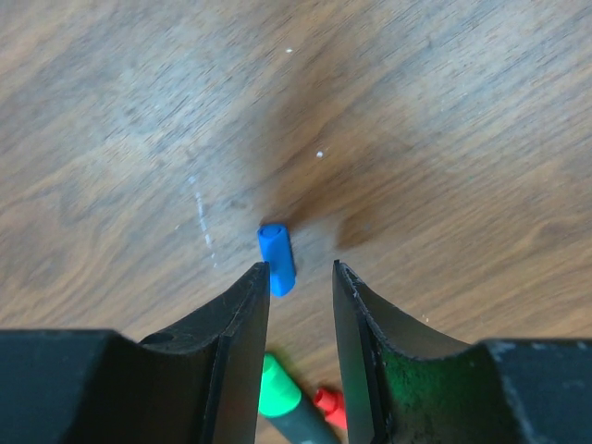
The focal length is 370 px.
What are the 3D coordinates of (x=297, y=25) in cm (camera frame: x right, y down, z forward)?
(-0.2, -6.5, 11.7)

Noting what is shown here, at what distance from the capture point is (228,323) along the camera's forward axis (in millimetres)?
85

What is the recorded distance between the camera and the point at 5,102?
0.13 metres

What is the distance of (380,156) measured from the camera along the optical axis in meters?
0.14

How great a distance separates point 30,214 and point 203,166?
85 mm

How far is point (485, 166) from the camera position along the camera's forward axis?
0.14 metres

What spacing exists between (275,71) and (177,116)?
0.131 feet

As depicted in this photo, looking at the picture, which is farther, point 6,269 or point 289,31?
point 6,269

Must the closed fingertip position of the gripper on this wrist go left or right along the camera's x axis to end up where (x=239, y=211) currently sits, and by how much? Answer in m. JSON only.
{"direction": "left", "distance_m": 0.026}

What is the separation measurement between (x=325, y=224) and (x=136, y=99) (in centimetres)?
8.6

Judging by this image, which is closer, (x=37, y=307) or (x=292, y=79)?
(x=292, y=79)

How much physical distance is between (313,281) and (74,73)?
0.12m

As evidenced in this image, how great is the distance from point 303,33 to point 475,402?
117 millimetres

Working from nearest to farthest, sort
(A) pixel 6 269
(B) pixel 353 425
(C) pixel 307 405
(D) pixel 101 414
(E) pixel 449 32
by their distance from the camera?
(D) pixel 101 414, (B) pixel 353 425, (E) pixel 449 32, (A) pixel 6 269, (C) pixel 307 405

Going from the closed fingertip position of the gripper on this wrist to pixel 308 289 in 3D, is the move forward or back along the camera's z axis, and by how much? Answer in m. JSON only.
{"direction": "forward", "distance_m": 0.024}

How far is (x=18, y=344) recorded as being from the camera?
34 millimetres

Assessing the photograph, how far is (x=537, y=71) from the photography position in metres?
0.12

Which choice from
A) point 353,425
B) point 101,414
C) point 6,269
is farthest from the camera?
point 6,269

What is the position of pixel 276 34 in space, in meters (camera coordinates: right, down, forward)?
(-0.009, -0.063, 0.118)

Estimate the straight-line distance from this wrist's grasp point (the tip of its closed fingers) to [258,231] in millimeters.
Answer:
24

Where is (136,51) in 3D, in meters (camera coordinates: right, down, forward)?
(-0.057, -0.060, 0.123)

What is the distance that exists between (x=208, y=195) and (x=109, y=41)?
0.207 ft

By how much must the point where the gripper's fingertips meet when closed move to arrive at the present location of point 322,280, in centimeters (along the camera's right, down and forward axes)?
(1.0, 0.7, 2.0)

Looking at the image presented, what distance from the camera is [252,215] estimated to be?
0.15 m

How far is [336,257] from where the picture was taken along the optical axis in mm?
163

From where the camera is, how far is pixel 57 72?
12.7 cm
